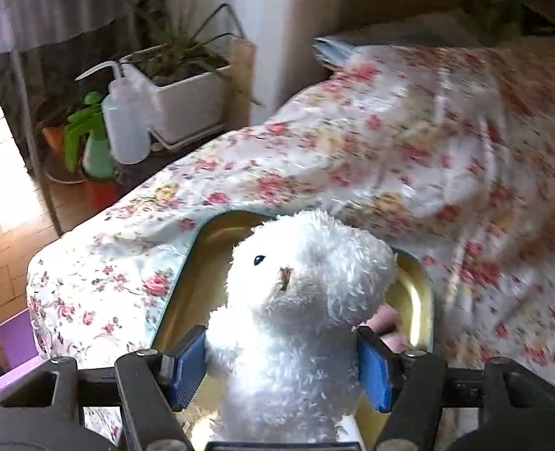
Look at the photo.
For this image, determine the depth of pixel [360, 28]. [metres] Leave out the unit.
0.434
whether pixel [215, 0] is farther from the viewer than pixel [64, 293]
yes
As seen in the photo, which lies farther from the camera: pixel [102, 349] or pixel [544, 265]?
pixel [544, 265]
